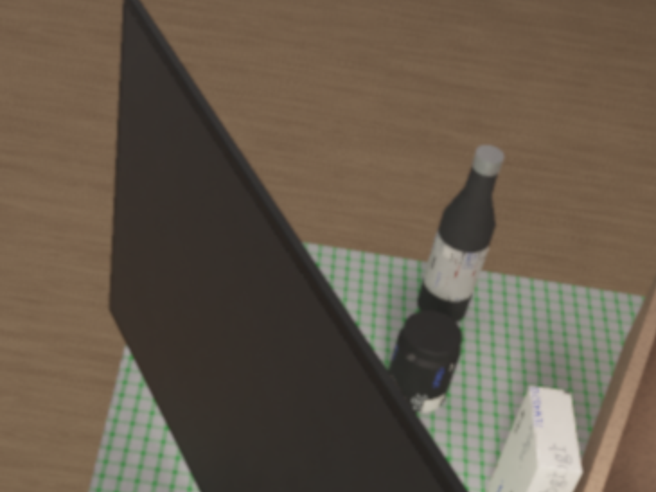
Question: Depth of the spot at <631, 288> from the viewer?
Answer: ~2.75 meters

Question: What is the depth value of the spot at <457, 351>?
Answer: ~1.28 meters

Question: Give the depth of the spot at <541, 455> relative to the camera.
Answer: ~1.09 meters

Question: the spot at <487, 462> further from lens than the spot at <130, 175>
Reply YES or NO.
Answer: YES

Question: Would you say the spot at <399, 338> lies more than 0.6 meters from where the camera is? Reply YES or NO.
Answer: YES

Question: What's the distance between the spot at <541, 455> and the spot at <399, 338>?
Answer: ~0.25 meters

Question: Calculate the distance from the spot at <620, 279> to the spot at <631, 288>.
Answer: ~0.03 meters

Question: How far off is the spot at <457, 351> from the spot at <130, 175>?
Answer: ~0.42 meters

